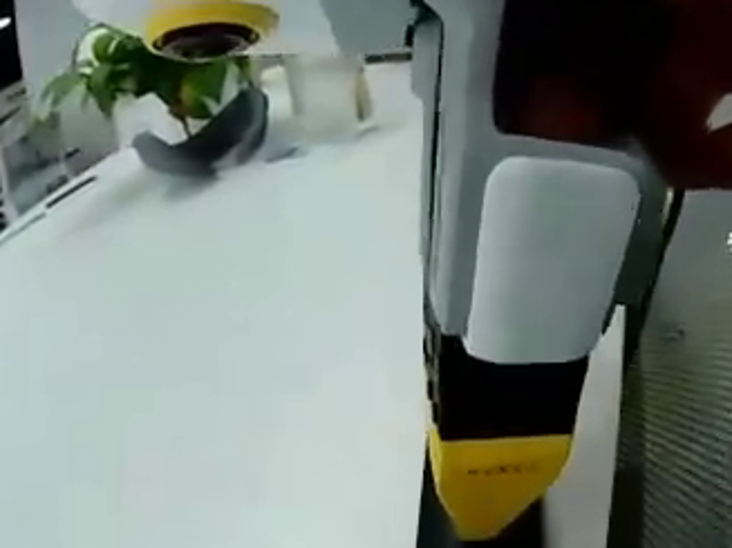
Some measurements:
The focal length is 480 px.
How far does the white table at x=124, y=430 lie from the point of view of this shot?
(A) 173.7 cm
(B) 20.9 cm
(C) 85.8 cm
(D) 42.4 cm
(B)
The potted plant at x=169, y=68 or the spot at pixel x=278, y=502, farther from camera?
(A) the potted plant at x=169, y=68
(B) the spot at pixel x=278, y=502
(A)
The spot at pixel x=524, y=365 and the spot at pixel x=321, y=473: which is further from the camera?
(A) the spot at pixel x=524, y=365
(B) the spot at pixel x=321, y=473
(B)
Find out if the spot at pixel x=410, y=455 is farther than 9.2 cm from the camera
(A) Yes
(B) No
(A)
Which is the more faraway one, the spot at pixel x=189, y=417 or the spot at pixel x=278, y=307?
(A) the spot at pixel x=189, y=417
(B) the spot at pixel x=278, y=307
(B)
